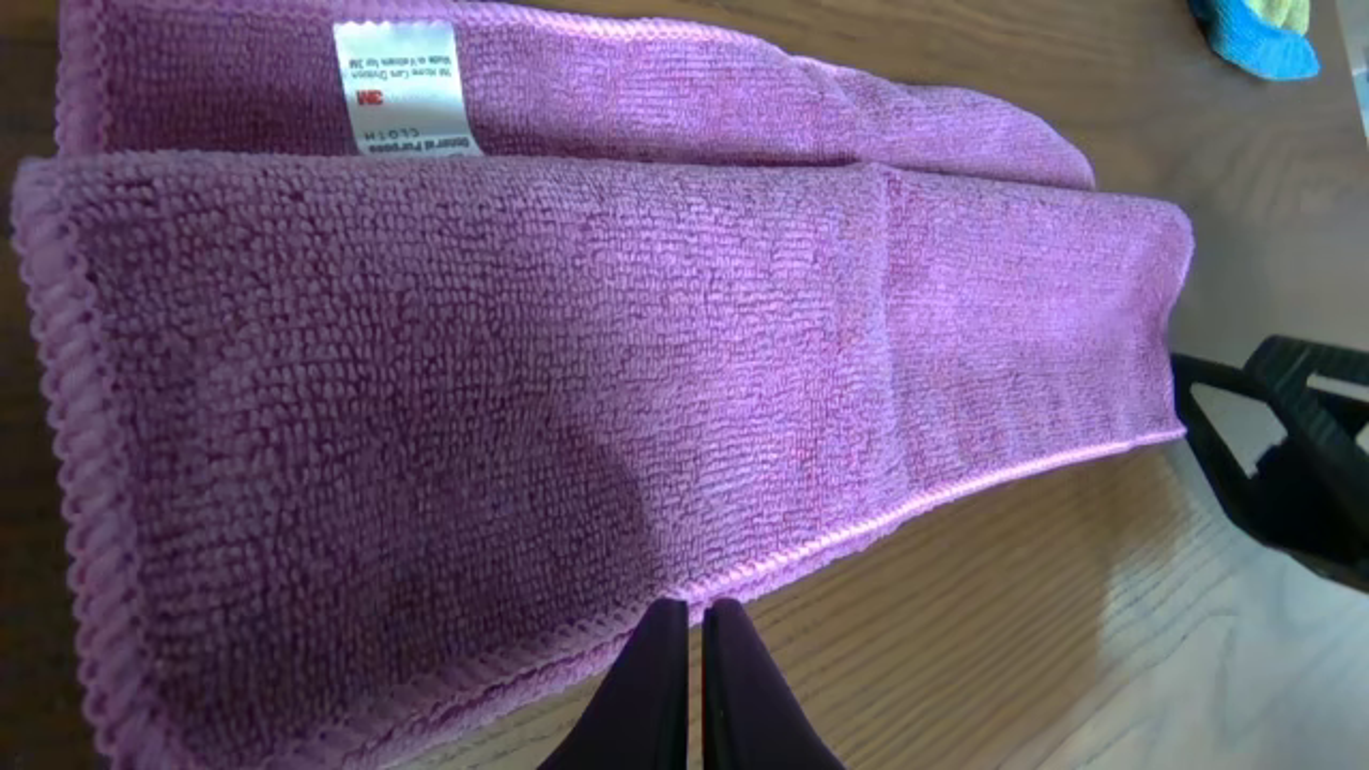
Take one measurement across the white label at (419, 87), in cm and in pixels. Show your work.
Actual size ~ 1.9 cm
Edges: (347, 100), (459, 80)
Size in pixels = sqrt((459 - 347)**2 + (100 - 80)**2) = 114 px
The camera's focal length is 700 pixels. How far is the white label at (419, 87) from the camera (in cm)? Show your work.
Depth = focal length * actual size / size in pixels = 700 * 1.9 / 114 = 11.7 cm
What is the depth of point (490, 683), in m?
0.090
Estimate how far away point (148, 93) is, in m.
0.093
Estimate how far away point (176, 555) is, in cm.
6.9
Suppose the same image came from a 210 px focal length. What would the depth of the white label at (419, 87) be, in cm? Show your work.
Depth = focal length * actual size / size in pixels = 210 * 1.9 / 114 = 3.5 cm
